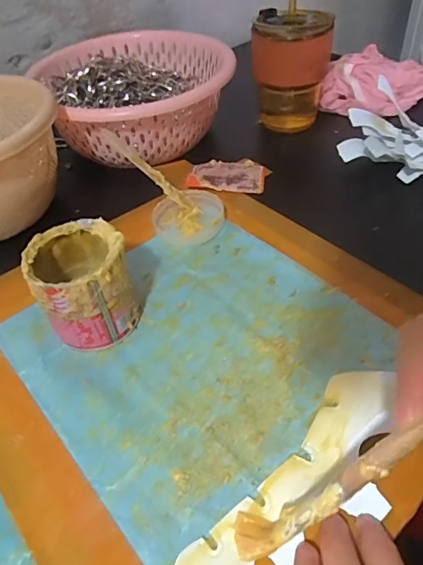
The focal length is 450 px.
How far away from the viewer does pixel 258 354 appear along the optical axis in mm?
316

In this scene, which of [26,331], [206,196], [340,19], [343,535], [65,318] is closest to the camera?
[343,535]

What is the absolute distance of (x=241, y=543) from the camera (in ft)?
0.757

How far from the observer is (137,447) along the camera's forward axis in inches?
10.77

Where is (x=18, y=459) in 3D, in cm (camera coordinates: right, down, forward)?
(-11.8, 10.8, 27.4)

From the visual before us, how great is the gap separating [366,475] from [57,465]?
0.177 meters

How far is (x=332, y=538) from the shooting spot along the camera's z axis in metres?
0.225

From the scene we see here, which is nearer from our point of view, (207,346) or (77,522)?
(77,522)

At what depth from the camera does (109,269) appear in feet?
0.947

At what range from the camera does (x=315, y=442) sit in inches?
10.50

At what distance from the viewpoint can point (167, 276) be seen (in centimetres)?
37.4

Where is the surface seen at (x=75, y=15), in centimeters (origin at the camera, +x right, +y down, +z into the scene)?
(-16.9, -32.9, 55.3)

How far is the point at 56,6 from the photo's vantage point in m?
0.541

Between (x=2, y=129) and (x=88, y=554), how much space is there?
419mm

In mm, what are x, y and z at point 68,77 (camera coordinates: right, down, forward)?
(-172, -244, 536)

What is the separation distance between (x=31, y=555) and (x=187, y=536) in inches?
3.24

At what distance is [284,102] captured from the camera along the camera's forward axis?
20.13 inches

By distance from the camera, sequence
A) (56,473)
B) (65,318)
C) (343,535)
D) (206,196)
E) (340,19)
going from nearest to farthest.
(343,535), (56,473), (65,318), (206,196), (340,19)

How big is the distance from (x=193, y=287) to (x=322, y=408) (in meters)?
0.141

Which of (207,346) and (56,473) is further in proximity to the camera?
(207,346)

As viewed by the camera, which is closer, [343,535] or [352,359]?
[343,535]

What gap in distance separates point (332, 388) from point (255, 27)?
371 mm

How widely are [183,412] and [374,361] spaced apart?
0.440 feet
